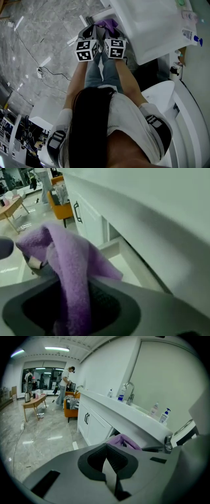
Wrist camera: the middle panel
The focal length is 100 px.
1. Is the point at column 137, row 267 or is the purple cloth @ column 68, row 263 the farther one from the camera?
the point at column 137, row 267
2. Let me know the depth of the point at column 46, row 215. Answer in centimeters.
153.3 centimeters
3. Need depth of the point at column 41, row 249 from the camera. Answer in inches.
4.3 inches
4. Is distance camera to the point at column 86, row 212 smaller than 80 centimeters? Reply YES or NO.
YES
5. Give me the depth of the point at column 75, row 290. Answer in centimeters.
8.3 centimeters
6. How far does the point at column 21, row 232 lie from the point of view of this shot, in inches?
48.9 inches
